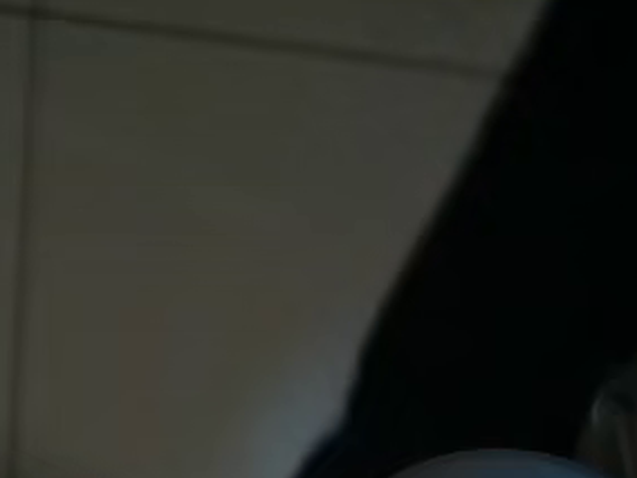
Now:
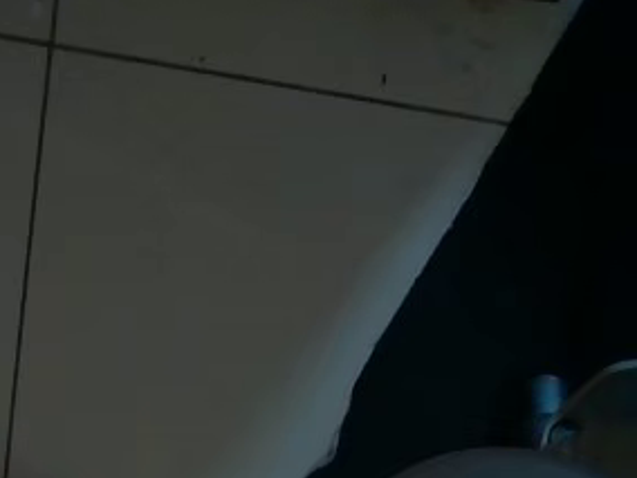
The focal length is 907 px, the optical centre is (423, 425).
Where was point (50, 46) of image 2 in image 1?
[33, 15]
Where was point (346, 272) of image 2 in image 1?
[347, 236]
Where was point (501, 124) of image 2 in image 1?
[498, 77]
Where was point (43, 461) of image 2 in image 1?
[49, 440]
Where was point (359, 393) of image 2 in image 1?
[366, 360]
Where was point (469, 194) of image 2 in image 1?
[470, 149]
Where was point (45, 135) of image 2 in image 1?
[36, 108]
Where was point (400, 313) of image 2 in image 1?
[403, 275]
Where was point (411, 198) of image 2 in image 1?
[410, 156]
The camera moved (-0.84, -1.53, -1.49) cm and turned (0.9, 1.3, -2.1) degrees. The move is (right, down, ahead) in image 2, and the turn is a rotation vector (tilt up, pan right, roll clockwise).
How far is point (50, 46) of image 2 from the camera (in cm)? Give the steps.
Same point in image 1: (33, 15)
Lens distortion: small
With the camera's turn undone = (33, 15) rotated by (-0.9, -1.3, 2.1) degrees = (26, 14)
Parallax in y = 14 − 46 = -32 px
Pixels from centre = 14 − 425 = -411 px
Depth = (focal length × move down − pixels from centre × move ahead) / parallax = (907 × (-1.53) − (-411) × (-1.49)) / (-32) = (-1387.71 − 612.39) / (-32) = -2000.1 / (-32) = 62.5 cm
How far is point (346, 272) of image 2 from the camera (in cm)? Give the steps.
Same point in image 1: (347, 236)
Lens distortion: small
With the camera's turn undone = (347, 236) rotated by (-0.9, -1.3, 2.1) degrees = (333, 247)
Parallax in y = 247 − 272 = -25 px
Pixels from centre = 247 − 425 = -178 px
Depth = (focal length × move down − pixels from centre × move ahead) / parallax = (907 × (-1.53) − (-178) × (-1.49)) / (-25) = (-1387.71 − 265.22) / (-25) = -1652.93 / (-25) = 66.1 cm
